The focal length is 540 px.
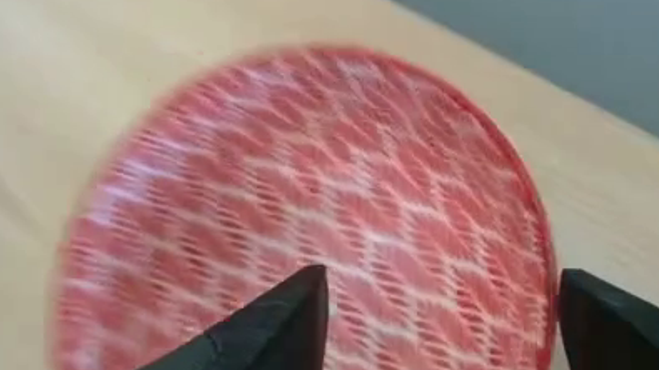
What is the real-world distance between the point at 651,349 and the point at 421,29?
16.1cm

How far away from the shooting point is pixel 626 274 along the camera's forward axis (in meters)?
0.163

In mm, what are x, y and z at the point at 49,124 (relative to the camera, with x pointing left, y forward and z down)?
(108, 227, -23)

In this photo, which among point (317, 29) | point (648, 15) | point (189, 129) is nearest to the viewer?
point (189, 129)

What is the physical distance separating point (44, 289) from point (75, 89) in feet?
0.256

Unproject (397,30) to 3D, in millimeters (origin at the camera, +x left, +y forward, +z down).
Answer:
(-27, 207, -59)

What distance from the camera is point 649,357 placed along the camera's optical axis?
0.221ft

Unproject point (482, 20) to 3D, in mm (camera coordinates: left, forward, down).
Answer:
(-354, 1222, -378)

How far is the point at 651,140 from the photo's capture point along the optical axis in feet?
0.569

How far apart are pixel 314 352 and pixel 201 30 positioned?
16.9 cm

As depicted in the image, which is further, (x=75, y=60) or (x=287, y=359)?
(x=75, y=60)

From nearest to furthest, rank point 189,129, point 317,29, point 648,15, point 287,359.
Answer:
1. point 287,359
2. point 189,129
3. point 317,29
4. point 648,15

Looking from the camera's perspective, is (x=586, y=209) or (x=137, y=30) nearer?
(x=586, y=209)

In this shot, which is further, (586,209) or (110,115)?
(110,115)

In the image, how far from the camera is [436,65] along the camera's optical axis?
200mm

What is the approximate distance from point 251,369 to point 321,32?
0.553 feet

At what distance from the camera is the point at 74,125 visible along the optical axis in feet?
0.735

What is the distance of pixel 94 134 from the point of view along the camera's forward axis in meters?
0.221

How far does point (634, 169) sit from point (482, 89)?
6.0 cm

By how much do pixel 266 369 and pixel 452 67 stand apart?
0.154 meters

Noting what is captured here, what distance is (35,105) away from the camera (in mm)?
230

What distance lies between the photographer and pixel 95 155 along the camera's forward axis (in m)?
0.219

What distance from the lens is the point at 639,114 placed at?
1.070 metres
